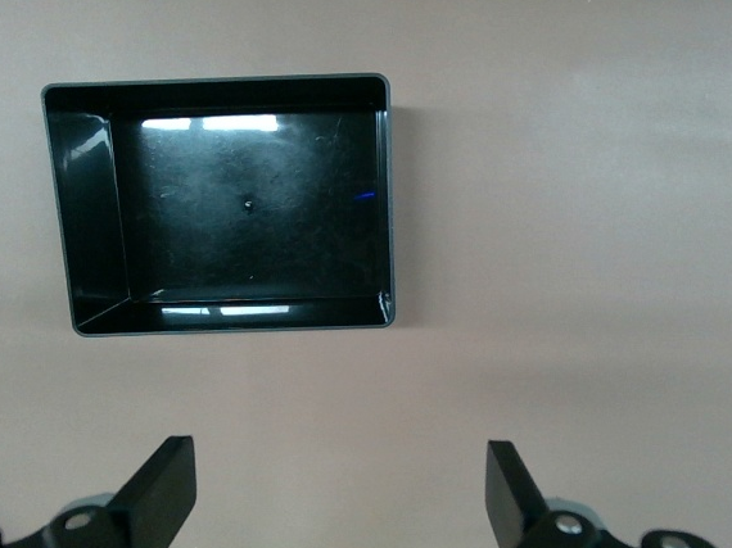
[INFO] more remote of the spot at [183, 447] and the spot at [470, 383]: The spot at [470, 383]
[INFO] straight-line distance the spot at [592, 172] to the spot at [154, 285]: 20.6 inches
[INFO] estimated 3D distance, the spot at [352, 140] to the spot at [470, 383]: 12.5 inches
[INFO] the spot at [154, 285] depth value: 23.3 inches
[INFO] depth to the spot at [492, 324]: 23.1 inches
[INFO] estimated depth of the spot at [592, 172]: 21.9 inches
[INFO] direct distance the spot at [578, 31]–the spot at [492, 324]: 13.4 inches
